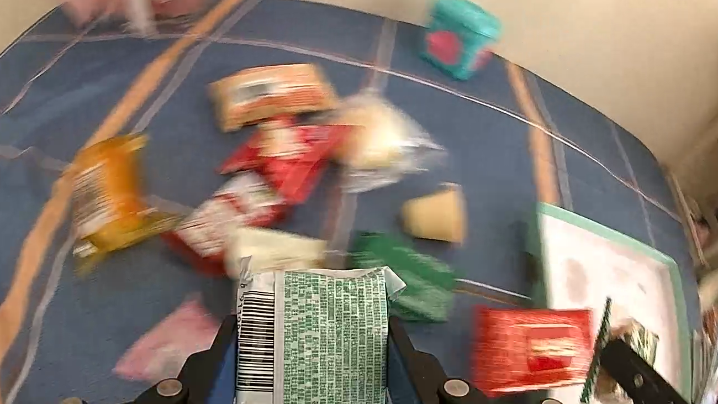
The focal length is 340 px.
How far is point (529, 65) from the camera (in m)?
0.396
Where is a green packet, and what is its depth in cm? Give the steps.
Position in the image: (413, 278)
Edge pixels: (351, 246), (450, 308)
Size in pixels = sqrt((450 - 351)^2 + (308 - 246)^2) = 117 px
Real size: about 7.2 cm
Depth = focal length * real size / size in pixels = 340 * 7.2 / 117 = 20.9 cm
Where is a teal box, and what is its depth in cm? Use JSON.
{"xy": [460, 37], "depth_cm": 30.4}
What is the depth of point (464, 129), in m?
0.300
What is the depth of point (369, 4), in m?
0.396
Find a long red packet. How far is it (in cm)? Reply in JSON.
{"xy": [529, 350], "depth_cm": 17.1}
